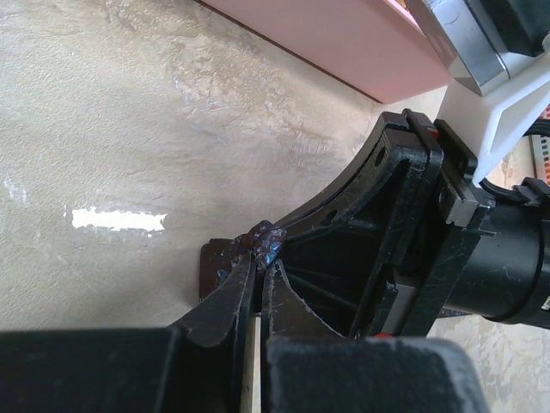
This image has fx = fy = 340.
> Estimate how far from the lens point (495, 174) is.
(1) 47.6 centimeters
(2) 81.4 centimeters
(1)
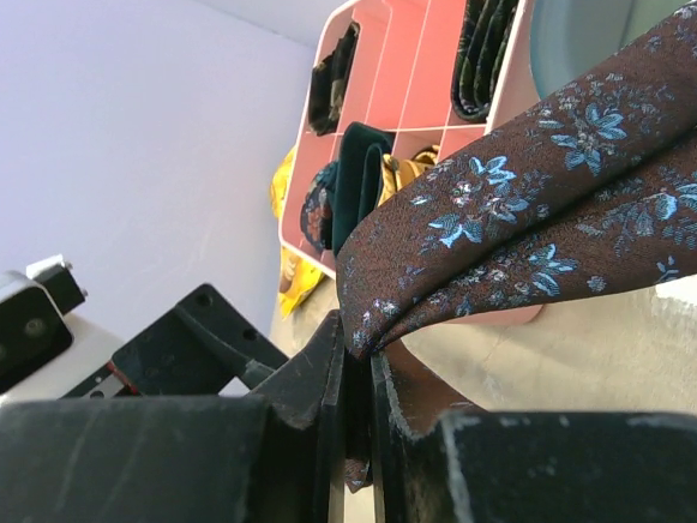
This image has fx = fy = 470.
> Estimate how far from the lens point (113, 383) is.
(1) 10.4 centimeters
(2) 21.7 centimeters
(2)
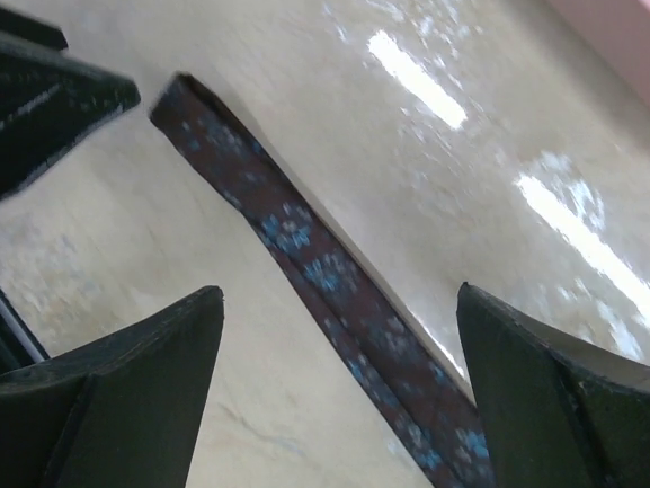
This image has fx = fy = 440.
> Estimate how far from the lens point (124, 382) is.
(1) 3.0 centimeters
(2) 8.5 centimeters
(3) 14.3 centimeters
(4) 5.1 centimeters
(2)
